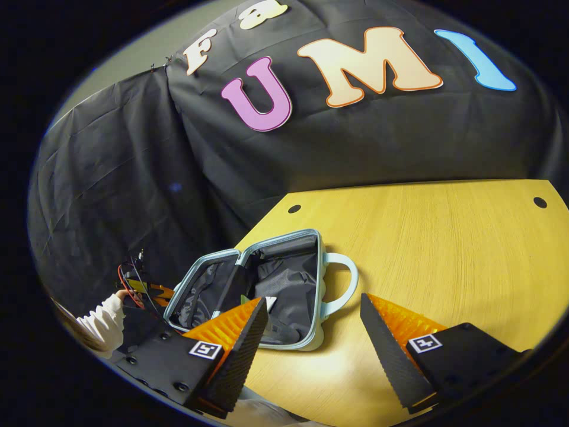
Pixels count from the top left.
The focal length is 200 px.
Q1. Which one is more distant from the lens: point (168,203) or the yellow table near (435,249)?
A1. point (168,203)

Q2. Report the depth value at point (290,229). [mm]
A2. about 646 mm

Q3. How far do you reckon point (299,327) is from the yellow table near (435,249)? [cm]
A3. about 34.7 cm

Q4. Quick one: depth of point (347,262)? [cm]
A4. about 35.0 cm

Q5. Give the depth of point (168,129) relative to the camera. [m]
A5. about 0.828 m

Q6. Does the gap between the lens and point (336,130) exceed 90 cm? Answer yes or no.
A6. no

